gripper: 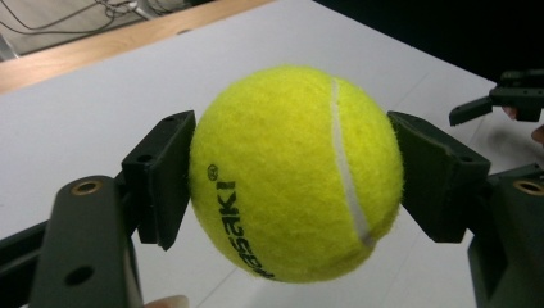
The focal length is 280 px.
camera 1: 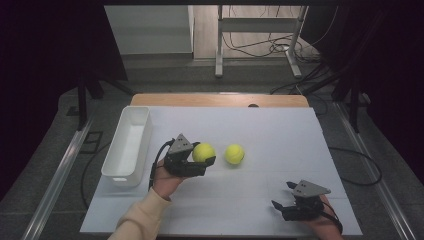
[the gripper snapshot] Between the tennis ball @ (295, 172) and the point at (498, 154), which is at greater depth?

the point at (498, 154)

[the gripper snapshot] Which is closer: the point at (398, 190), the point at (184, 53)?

the point at (398, 190)

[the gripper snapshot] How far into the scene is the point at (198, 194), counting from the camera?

2.9 in

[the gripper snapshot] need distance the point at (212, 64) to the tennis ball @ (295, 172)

13.4 in

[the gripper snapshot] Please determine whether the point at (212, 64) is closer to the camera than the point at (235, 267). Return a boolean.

false

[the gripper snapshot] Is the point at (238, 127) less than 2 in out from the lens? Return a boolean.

false

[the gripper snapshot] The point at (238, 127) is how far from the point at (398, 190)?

1.7 in

